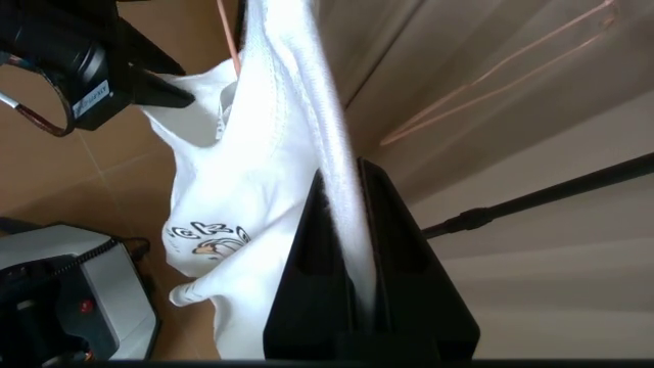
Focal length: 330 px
Work out how far the point at (463, 36) is from the camera's viewpoint. Report lengths in cm. Use a full sentence.
The point at (463, 36) is at a depth of 72.4 centimetres.
How far does the point at (98, 338) sit from the point at (101, 299), in cm? Use a full sentence.
The 3D distance between the point at (101, 299) and the point at (98, 338) comes to 9.1 centimetres.
What distance separates the point at (98, 338) from the camera, in cm? Use a full sentence.
The distance between the lens and the point at (98, 338) is 76.8 centimetres.
Distance of the point at (636, 226) relative to the point at (477, 299), in cm? Use a full sentence.
The 3D distance between the point at (477, 299) and the point at (636, 226) comes to 60.3 centimetres.
How far is the point at (547, 155) from me, looking through this camera, in cm? Use a full sentence.
The point at (547, 155) appears at a camera distance of 70.0 centimetres.
Give me the depth of the point at (101, 299). Report lengths in cm. Use a full sentence.
The camera is separated from the point at (101, 299) by 78.8 centimetres.
If I'm looking through this camera, how far away is the point at (636, 226), in cm? Use a full sentence.
The estimated depth of the point at (636, 226) from the camera is 61.6 centimetres.
